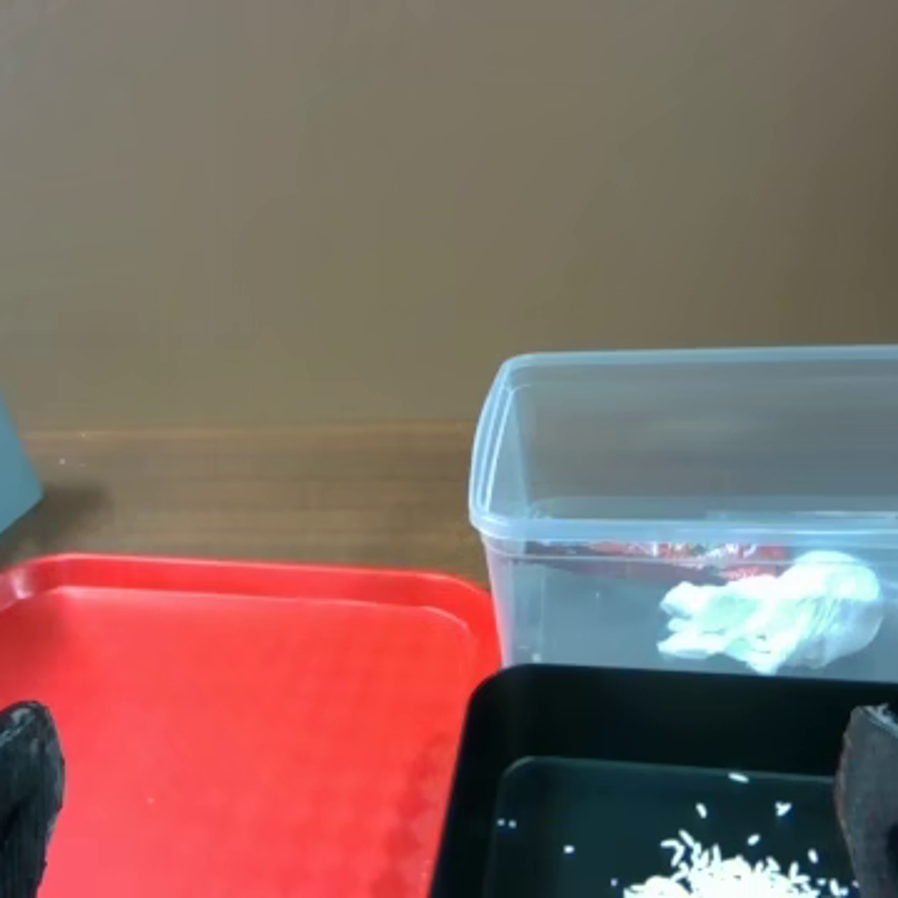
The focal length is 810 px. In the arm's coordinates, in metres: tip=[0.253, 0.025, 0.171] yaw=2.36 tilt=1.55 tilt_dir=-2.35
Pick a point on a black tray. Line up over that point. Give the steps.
Black tray: at (602, 747)
Where the gripper would land: below the image
Gap right in the image ≈ 0.047 m
Gap up in the image ≈ 0.167 m
Image right, in the arm's axes = (cos(yaw), sin(yaw)) = (cos(2.36), sin(2.36)) = (-0.710, 0.704)
Image up, in the arm's axes = (-sin(yaw), cos(yaw)) = (-0.704, -0.710)
Move = gap right × image right + gap up × image up = 0.047 × (-0.710, 0.704) + 0.167 × (-0.704, -0.710) = (-0.151, -0.085) m
Goal = tip + move = (0.253, 0.025) + (-0.151, -0.085) = (0.102, -0.060) m
Length of the move = √((-0.151)² + (-0.085)²) = 0.173 m
Lined up already (within 0.02 m)? 0.173 ≥ 0.02, so no
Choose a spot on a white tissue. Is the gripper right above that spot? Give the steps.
White tissue: at (796, 619)
Where the gripper would land: below the image
Gap right in the image ≈ 0.119 m
Gap up in the image ≈ 0.169 m
Image right, in the arm's axes = (cos(yaw), sin(yaw)) = (cos(2.36), sin(2.36)) = (-0.710, 0.704)
Image up, in the arm's axes = (-sin(yaw), cos(yaw)) = (-0.704, -0.710)
Move = gap right × image right + gap up × image up = 0.119 × (-0.710, 0.704) + 0.169 × (-0.704, -0.710) = (-0.203, -0.036) m
Goal = tip + move = (0.253, 0.025) + (-0.203, -0.036) = (0.050, -0.011) m
Length of the move = √((-0.203)² + (-0.036)²) = 0.206 m
Lined up (within 0.02 m)? 0.206 ≥ 0.02, so no
